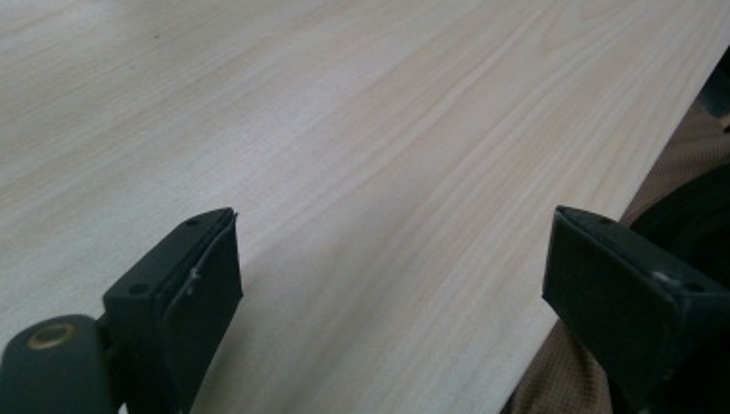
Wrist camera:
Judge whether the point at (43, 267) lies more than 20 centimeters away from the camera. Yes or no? No
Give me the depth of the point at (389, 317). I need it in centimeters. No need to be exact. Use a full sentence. Looking through the camera, the point at (389, 317) is about 13 centimeters away.
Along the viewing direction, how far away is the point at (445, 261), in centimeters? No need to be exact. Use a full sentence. Measured from the camera, the point at (445, 261) is 14 centimeters away.
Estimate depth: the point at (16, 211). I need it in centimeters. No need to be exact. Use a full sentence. Along the camera's viewing axis, the point at (16, 211) is 11 centimeters out.
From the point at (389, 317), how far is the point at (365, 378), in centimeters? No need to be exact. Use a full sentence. The Euclidean distance from the point at (389, 317) to the point at (365, 378) measures 2 centimeters.
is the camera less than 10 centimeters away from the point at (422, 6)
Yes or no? No
